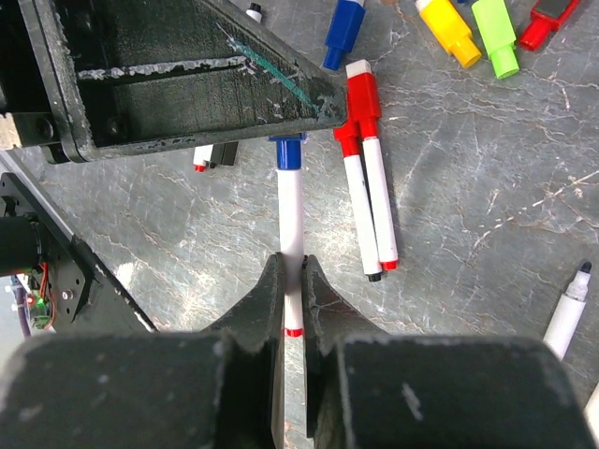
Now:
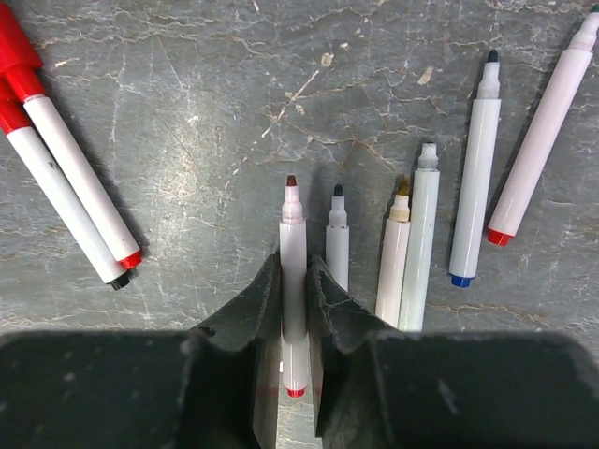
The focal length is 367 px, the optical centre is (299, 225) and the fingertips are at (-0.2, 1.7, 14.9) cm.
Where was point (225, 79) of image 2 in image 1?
[516, 154]
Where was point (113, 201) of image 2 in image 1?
[392, 219]
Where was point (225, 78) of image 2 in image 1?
[517, 153]
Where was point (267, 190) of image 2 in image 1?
[521, 248]
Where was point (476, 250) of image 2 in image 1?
out of view
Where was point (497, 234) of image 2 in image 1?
out of view
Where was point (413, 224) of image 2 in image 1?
out of view
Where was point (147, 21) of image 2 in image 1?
[469, 101]
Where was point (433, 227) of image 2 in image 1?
out of view
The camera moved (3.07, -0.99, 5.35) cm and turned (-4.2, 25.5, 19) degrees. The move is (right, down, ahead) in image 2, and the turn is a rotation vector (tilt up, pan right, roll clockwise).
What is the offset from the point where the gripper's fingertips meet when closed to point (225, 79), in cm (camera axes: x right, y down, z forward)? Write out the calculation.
Same point in image 1: (516, 154)
Lens distortion: small
Corrected for the turn = (516, 154) rotated by (4.2, -25.5, -19) degrees = (303, 101)
Parallax in x = 303 − 225 = 78 px
Pixels from centre = 303 − 299 = 4 px
Depth = (focal length × move right − pixels from centre × move ahead) ÷ parallax = (367 × 3.07 − 4 × 5.35) ÷ 78 = (1126.69 − 21.4) ÷ 78 = 1105.29 ÷ 78 = 14.2 cm
Right of the camera = (x − centre x) × depth ÷ focal length = (225 − 299) × 14.2 ÷ 367 = -2.9 cm
Down from the camera = (y − centre y) × depth ÷ focal length = (79 − 225) × 14.2 ÷ 367 = -5.6 cm
Offset = (right, down, depth) − fingertips = (-2.9, -5.6, 14.2) − (-0.2, 1.7, 14.9) = (-2.7, -7.3, -0.7) cm
Between the fingers? no
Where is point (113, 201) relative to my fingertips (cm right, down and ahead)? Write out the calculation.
Same point in image 1: (392, 219)
Lens distortion: small
Corrected for the turn = (392, 219) rotated by (4.2, -25.5, -19) degrees = (217, 190)
Parallax in x = 217 − 113 = 104 px
Pixels from centre = 217 − 299 = -82 px
Depth = (focal length × move right − pixels from centre × move ahead) ÷ parallax = (367 × 3.07 − (-82) × 5.35) ÷ 104 = (1126.69 − (-438.7)) ÷ 104 = 1565.39 ÷ 104 = 15.1 cm
Right of the camera = (x − centre x) × depth ÷ focal length = (113 − 299) × 15.1 ÷ 367 = -7.7 cm
Down from the camera = (y − centre y) × depth ÷ focal length = (201 − 225) × 15.1 ÷ 367 = -1.0 cm
Offset = (right, down, depth) − fingertips = (-7.7, -1.0, 15.1) − (-0.2, 1.7, 14.9) = (-7.5, -2.7, 0.2) cm
Between the fingers? no
